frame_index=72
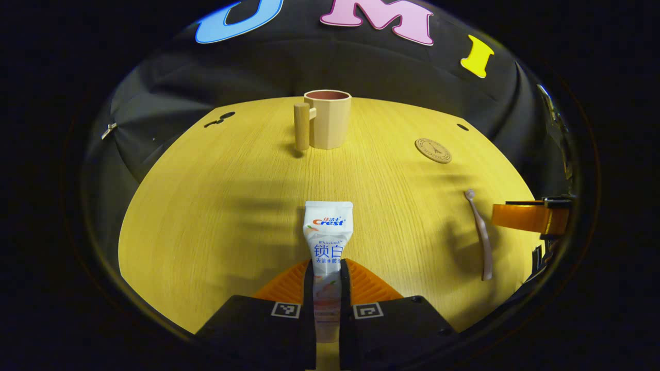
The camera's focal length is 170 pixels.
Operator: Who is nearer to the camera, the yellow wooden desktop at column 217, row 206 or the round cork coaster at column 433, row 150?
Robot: the yellow wooden desktop
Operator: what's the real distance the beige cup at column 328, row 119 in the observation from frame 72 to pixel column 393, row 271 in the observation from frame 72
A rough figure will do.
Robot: 25 cm
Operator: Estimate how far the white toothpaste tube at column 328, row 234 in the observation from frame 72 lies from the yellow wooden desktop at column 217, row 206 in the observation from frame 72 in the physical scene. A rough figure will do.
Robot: 16 cm
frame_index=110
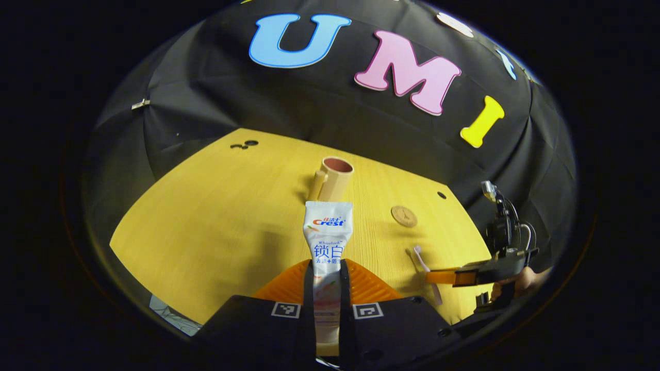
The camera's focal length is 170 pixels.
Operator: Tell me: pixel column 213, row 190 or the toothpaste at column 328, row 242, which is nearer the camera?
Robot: the toothpaste at column 328, row 242
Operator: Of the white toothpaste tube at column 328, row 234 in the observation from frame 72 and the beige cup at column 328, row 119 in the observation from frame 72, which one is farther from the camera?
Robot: the beige cup
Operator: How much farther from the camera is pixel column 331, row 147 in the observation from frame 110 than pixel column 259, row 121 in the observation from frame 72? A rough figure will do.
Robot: 31 cm
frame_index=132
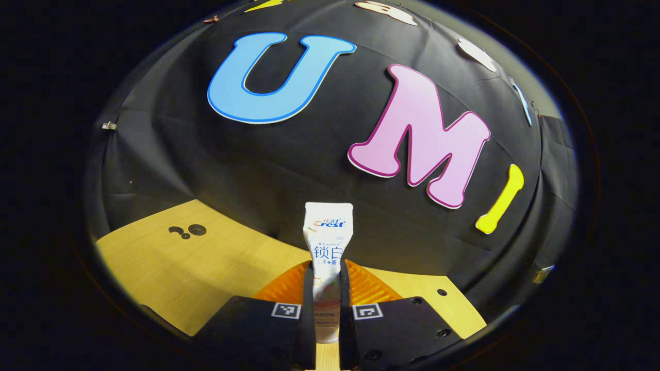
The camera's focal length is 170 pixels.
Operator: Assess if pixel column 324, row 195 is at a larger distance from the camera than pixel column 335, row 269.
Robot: yep
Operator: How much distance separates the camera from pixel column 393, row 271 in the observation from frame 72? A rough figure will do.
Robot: 15 cm
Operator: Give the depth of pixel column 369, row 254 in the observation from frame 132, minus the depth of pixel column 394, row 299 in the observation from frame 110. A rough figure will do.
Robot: 36 cm
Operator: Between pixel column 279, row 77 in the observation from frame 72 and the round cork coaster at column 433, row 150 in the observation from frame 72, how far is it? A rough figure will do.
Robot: 51 cm
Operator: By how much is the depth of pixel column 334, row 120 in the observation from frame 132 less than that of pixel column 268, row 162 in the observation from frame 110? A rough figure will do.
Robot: 17 cm
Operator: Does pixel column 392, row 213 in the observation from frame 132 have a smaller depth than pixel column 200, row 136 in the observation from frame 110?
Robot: yep
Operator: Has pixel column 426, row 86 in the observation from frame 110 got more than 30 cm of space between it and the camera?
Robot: yep
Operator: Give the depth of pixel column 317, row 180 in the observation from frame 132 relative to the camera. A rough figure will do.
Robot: 35 cm
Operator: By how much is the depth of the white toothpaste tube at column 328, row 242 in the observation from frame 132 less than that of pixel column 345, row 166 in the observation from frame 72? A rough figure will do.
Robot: 12 cm
